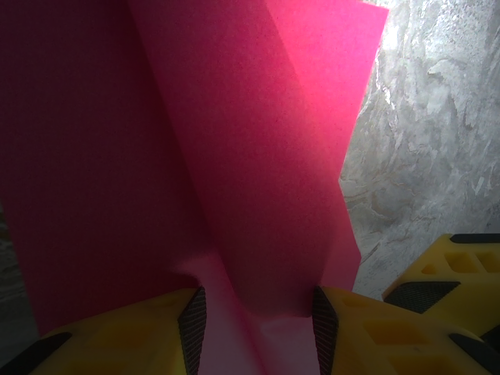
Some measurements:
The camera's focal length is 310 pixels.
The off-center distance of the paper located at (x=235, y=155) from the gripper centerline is 6 millimetres left.
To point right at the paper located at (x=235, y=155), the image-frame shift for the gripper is up.
